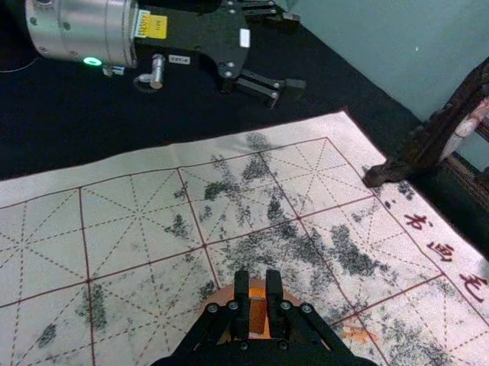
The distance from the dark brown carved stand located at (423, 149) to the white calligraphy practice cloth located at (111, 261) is 321 millimeters.
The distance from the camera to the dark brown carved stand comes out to 310 millimeters.
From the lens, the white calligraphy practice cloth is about 255 millimeters away.
